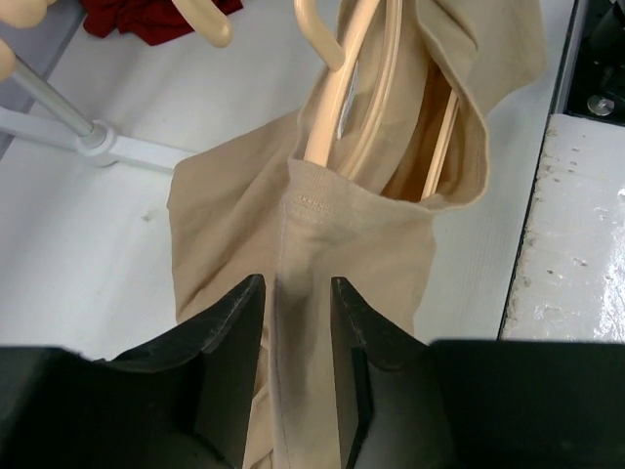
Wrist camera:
Operator: What distance is there between the spot at pixel 348,33 and the spot at pixel 104,48, in inches? Tell me briefly.
Robot: Around 22.8 inches, point to point.
Operator: What distance is there between the spot at pixel 118,79 and the spot at pixel 513,160, in inches? Tell me briefly.
Robot: Around 21.9 inches, point to point.
Operator: What distance is there between the spot at pixel 354,426 and the spot at pixel 554,294, in inches? Tell me briefly.
Robot: Around 16.4 inches, point to point.
Operator: The spot at pixel 348,33 is how far from the camera, in inches? Tell me briefly.
Robot: Close to 6.1 inches.
Operator: Report the depth value at the spot at pixel 513,160. Report lengths in inches. Tell me briefly.
Robot: 17.8 inches from the camera.
